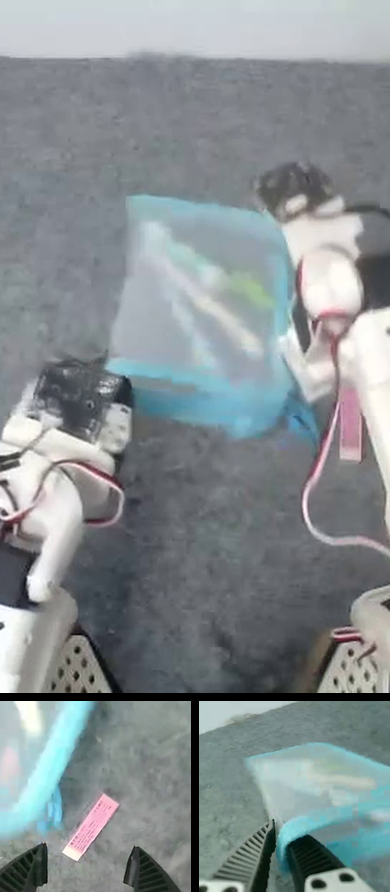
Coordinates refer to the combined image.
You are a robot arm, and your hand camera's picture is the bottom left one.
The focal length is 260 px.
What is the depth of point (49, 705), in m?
0.198
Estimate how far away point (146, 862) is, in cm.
11.7
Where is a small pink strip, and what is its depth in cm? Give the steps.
Location: (90, 827)
Edges: (70, 857), (111, 798)
Span in pixels = sqrt((111 - 70)^2 + (857 - 798)^2) = 72 px
Actual span: about 6.0 cm
Distance from the camera = focal length * actual span / span in pixels = 260 * 6.0 / 72 = 21.7 cm
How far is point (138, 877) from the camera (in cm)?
10.7
